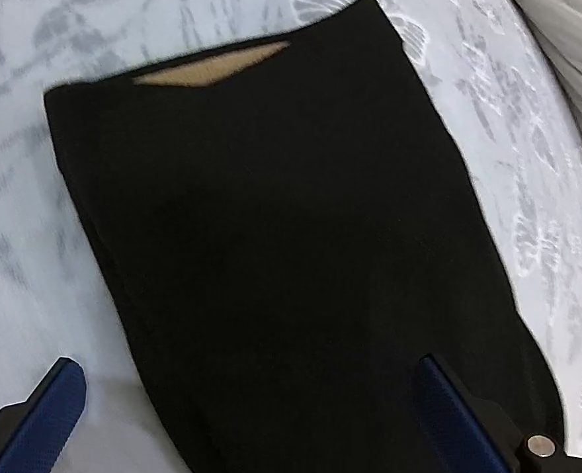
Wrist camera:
- Is pixel (67, 404) at less than 40 millimetres from the camera? (yes/no)
- No.
- distance from camera to pixel (83, 284)? In mm, please. A rough figure will do.
- Approximately 111 millimetres.
- Relative to the camera, is pixel (26, 408) farther off than pixel (176, 458)? (yes/no)
- No.
- Please identify which of pixel (325, 444) and pixel (70, 45) is nearest the camera.
- pixel (70, 45)
- What depth would a depth sensor at the camera report for pixel (397, 281)? In mm, please. A rough figure will do.
- Looks like 175 millimetres.
- Between pixel (325, 444) and pixel (70, 45), how far is it? In mm, please. A rough figure will do.
- Around 176 millimetres, point to point.
